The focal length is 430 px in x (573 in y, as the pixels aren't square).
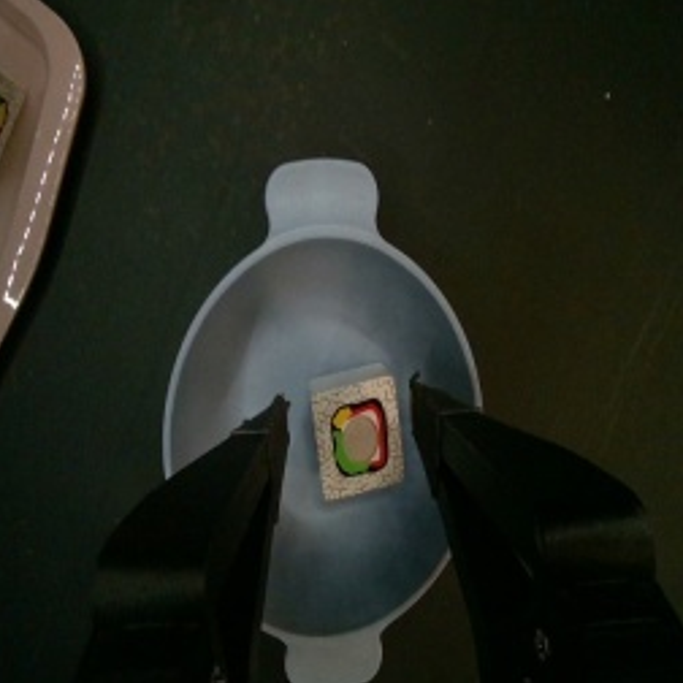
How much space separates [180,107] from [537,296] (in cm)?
17.3

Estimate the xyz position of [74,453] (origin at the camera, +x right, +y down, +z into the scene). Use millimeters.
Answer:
(-124, 39, 195)

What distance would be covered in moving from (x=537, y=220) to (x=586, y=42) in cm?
6.1

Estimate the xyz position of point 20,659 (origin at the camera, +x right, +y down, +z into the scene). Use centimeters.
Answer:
(-15.7, 11.7, 20.5)

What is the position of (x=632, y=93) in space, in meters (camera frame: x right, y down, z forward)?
(0.132, -0.084, 0.191)

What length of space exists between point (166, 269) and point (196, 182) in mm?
32

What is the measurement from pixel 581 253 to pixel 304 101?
137 millimetres

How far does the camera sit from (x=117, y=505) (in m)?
0.199

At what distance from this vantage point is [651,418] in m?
0.210

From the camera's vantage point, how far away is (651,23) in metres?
0.188

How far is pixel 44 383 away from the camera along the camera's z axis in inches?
7.49

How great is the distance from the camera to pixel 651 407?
0.686 feet

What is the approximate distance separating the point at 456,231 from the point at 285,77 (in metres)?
0.091

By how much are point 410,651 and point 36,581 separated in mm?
182

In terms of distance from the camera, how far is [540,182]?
19.3 centimetres

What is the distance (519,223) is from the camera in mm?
194

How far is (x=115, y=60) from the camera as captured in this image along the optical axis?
0.584 feet

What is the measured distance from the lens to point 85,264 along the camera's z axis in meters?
0.186
